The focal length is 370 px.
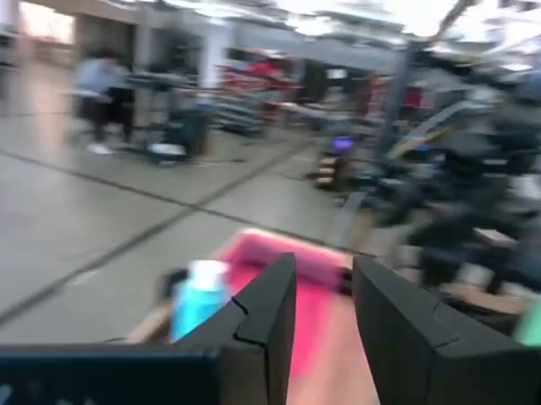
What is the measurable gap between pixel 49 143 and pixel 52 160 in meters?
0.604

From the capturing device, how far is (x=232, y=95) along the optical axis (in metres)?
5.211

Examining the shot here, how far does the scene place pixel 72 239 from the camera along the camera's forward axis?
2.331 m

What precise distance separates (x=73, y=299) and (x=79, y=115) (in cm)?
285.3

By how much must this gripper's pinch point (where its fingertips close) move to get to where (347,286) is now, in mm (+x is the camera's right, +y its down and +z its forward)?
(128, 136, 563)

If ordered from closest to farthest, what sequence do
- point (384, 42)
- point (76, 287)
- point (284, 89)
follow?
point (76, 287)
point (384, 42)
point (284, 89)

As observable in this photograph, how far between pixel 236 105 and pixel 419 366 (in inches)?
213.41

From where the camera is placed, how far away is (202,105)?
4355mm

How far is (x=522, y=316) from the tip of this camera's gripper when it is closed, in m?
0.698

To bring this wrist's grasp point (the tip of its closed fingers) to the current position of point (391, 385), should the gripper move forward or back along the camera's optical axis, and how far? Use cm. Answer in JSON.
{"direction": "back", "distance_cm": 3.4}

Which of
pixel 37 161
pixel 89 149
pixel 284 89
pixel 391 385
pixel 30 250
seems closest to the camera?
pixel 391 385

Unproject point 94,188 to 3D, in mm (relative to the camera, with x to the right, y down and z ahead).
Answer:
(-1470, -118, 3136)

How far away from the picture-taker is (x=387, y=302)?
7.6 cm

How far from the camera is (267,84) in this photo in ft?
16.883

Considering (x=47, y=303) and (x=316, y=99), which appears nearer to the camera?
(x=47, y=303)

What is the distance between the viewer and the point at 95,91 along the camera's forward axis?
393.2 cm

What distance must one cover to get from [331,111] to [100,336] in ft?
14.069

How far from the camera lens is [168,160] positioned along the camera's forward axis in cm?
415.3

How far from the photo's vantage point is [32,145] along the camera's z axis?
3845 millimetres

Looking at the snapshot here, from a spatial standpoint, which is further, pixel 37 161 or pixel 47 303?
pixel 37 161

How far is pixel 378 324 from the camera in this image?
8.1cm

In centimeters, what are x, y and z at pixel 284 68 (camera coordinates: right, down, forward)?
(20.3, -186.1, 505.0)

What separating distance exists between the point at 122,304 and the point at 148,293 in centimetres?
15.1

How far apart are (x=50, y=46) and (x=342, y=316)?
5.843 metres

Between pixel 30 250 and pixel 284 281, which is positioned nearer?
pixel 284 281

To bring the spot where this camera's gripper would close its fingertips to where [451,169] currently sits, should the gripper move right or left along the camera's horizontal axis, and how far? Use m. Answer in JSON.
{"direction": "right", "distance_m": 0.208}

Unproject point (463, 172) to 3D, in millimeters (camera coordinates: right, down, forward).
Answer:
(236, -37, 430)
